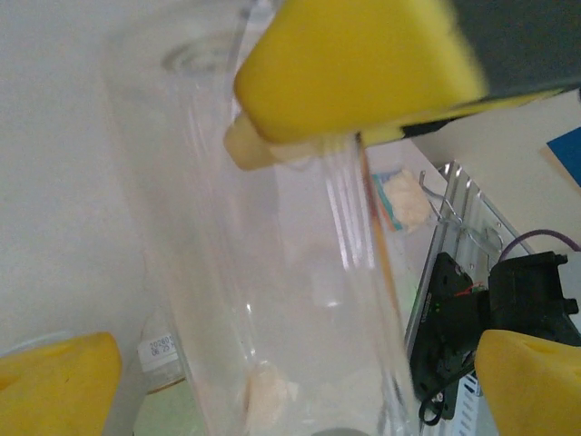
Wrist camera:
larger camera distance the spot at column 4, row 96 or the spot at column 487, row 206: the spot at column 487, row 206
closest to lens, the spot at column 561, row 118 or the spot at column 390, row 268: the spot at column 390, row 268
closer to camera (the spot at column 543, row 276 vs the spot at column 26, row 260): the spot at column 26, row 260
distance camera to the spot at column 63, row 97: 27 cm
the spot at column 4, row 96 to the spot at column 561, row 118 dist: 65 cm
